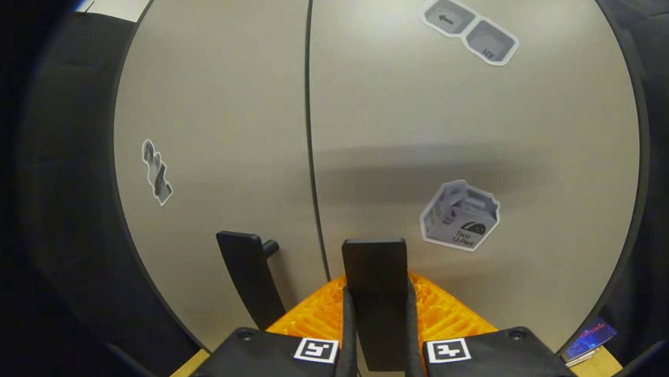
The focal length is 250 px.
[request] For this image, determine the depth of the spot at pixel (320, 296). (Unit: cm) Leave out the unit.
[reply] 11.6
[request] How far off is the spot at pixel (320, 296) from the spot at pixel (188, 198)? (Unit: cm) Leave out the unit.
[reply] 13.5
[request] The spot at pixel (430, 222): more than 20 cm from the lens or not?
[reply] No.
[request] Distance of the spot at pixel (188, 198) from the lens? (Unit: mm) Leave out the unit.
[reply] 175
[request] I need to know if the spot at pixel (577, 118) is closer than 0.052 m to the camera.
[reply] No.
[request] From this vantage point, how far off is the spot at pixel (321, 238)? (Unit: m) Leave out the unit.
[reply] 0.151
